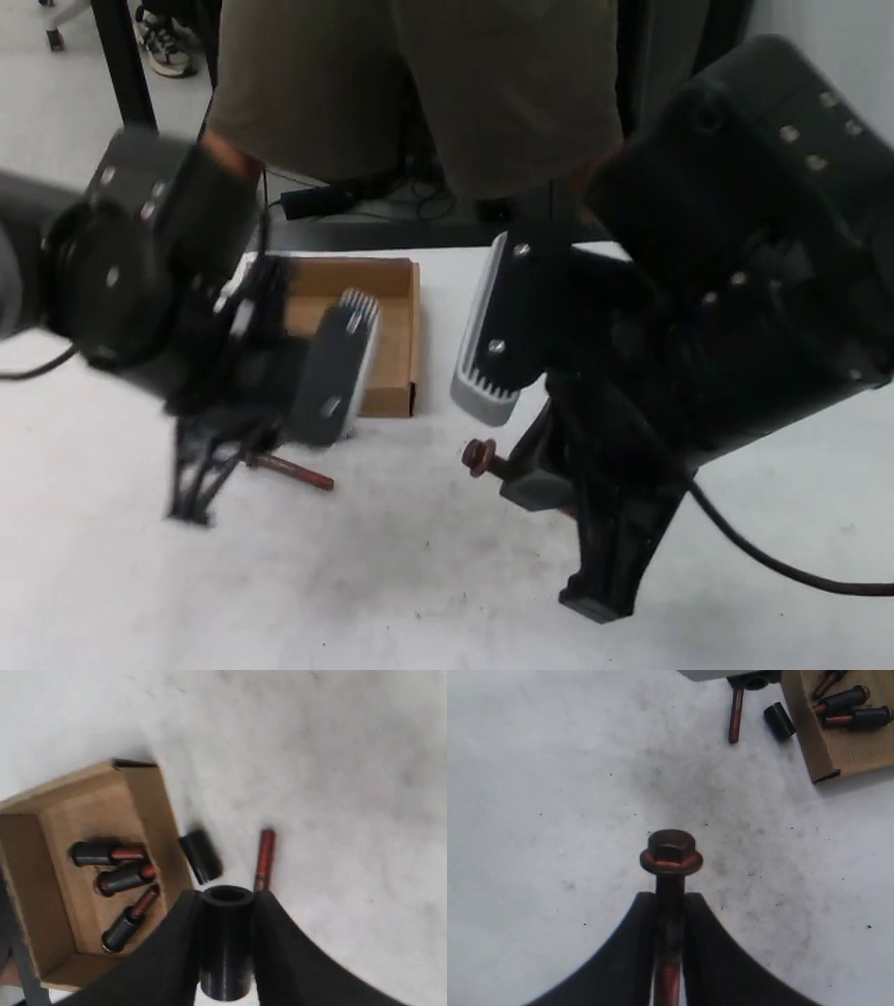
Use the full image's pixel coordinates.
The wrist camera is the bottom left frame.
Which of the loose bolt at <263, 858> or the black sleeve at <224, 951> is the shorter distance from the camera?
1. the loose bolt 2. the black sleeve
2
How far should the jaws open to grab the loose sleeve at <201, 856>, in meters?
0.019 meters
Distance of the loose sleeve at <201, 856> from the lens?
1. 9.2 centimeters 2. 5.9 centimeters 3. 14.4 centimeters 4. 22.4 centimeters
4
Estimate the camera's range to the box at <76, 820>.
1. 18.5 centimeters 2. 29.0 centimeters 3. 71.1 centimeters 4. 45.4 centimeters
2
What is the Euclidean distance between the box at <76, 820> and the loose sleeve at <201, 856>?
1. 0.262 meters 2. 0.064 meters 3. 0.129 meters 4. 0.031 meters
3
